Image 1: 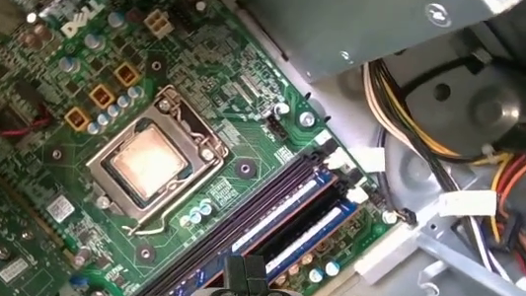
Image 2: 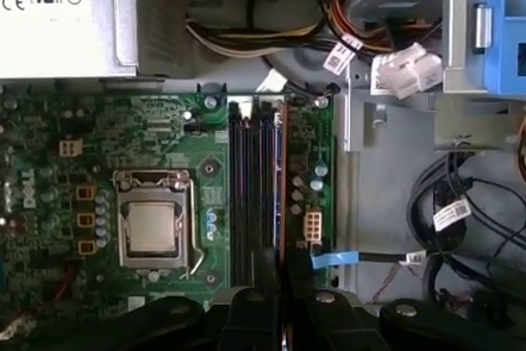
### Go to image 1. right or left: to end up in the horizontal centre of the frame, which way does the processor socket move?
right

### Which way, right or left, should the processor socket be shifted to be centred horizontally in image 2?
right

